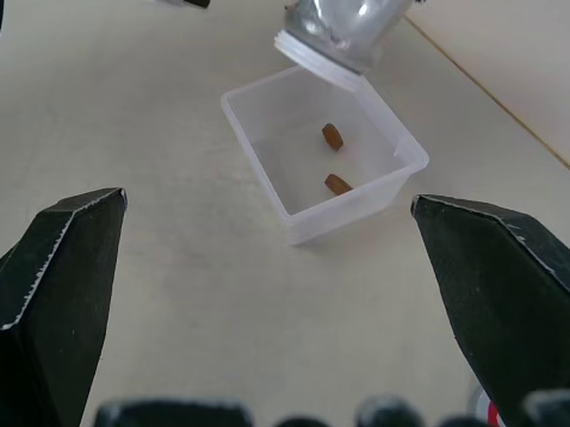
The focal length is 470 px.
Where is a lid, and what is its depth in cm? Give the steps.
Location: (289, 43)
Edges: (276, 37), (356, 86)
Size in pixels = √((356 - 276)² + (86 - 37)²) = 94 px
Physical size ≈ 3.9 cm
Depth = focal length × physical size / size in pixels = 470 × 3.9 / 94 = 19.5 cm
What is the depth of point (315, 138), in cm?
29.8
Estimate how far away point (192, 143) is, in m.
0.305
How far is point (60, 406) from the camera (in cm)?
6.6
